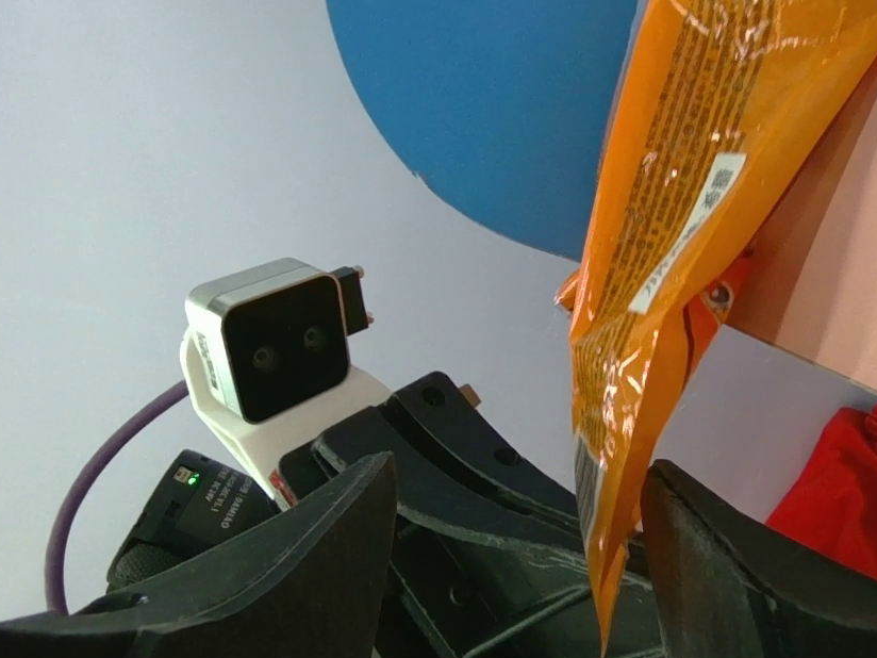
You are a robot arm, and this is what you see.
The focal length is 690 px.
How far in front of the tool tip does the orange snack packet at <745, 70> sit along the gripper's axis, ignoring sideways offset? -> Approximately 3.1 cm.
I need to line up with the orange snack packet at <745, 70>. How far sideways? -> Right by 3.8 cm.
